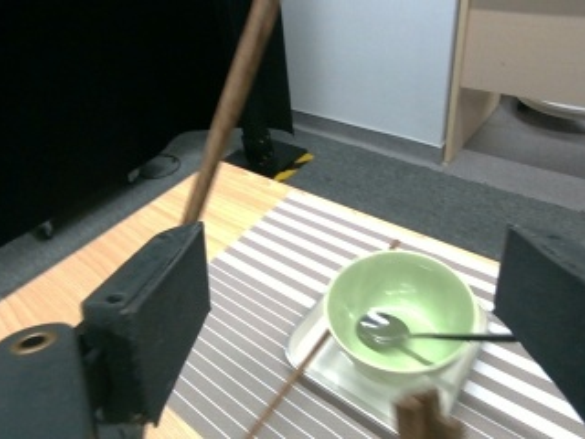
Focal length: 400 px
Depth ordering question: point (499, 416) in front of the green bowl @ (399, 282) relative to the camera?
Yep.
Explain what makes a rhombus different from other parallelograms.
A rhombus is a parallelogram whose four sides are all the same length.
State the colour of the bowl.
Light green
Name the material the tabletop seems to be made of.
Light wood
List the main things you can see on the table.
There is a bowl with a spoon in it, a pale tray, a thin brown stick and a striped mat.
Quick one: depth of the metal spoon @ (408, 333)? A rough figure will do.
It's about 0.3 metres away.
